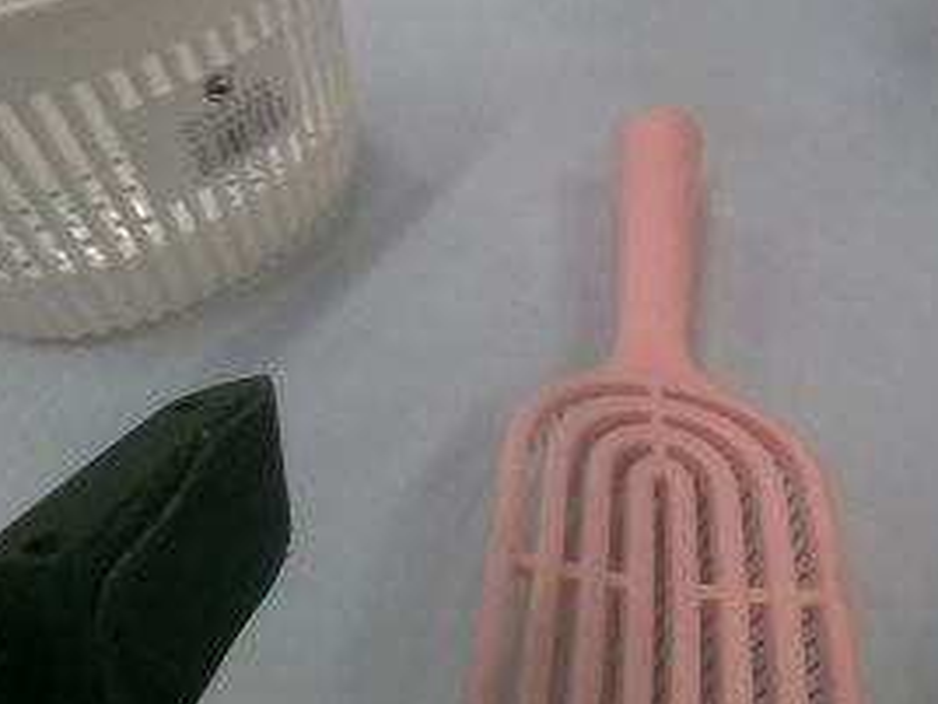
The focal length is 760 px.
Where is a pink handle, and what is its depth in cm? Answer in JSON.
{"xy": [659, 138], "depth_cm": 24.1}
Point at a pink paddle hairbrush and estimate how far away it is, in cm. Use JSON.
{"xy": [663, 663], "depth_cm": 14.6}
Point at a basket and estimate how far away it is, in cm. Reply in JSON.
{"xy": [85, 124], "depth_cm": 17.3}
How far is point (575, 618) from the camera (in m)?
0.144
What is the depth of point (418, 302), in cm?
24.1
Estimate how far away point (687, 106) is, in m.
0.311
